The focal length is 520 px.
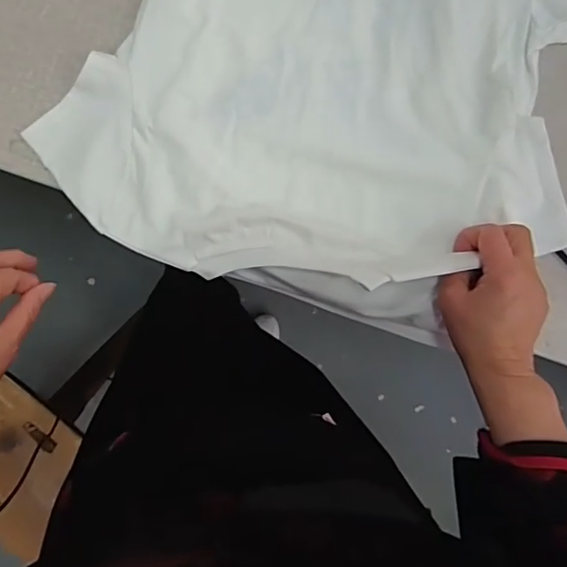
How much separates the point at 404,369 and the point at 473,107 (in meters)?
0.939

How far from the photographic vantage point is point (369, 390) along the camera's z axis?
4.370ft

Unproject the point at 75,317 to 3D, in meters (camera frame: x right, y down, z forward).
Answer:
(-0.520, 0.072, 1.273)

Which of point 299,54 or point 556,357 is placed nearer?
point 299,54

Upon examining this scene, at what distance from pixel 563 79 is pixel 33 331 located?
3.885 feet

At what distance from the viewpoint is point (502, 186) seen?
46.1 centimetres

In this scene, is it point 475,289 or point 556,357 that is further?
point 556,357

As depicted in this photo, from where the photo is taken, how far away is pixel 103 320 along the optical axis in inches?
50.87

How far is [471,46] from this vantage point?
1.469 ft

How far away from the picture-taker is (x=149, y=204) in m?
0.436

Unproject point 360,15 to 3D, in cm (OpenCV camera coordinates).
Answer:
(7.0, -25.0, 44.7)

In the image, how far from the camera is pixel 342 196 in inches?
18.22

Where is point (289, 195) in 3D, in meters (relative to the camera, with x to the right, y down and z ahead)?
(0.004, -0.083, 0.456)

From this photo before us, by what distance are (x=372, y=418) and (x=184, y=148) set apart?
105.7 centimetres

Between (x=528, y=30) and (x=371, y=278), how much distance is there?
11.09 inches

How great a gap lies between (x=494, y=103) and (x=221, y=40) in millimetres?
249

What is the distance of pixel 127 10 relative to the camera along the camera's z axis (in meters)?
0.425

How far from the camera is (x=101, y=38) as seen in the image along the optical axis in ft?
1.403

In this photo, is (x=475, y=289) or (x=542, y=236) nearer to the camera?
(x=475, y=289)

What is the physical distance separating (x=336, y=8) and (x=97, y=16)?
22.1 centimetres

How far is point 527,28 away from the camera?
0.467 metres
